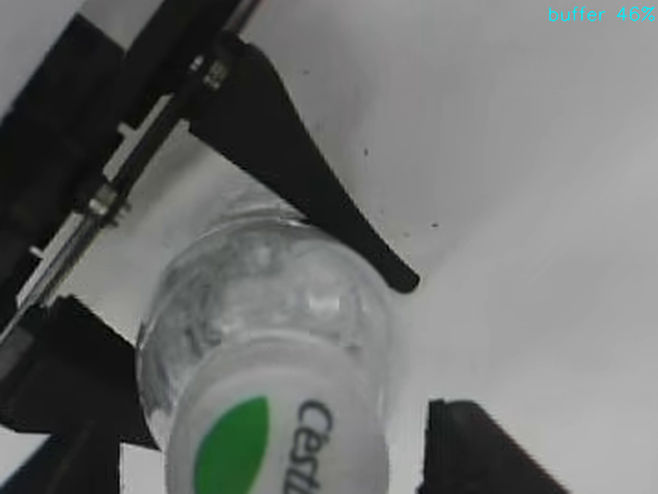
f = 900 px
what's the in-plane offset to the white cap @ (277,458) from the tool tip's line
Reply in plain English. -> The horizontal and vertical correction to target the white cap @ (277,458) is 0.0 in to the right and 0.1 in up.
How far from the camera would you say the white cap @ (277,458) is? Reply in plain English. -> From the lens, the white cap @ (277,458) is about 4.7 in away.
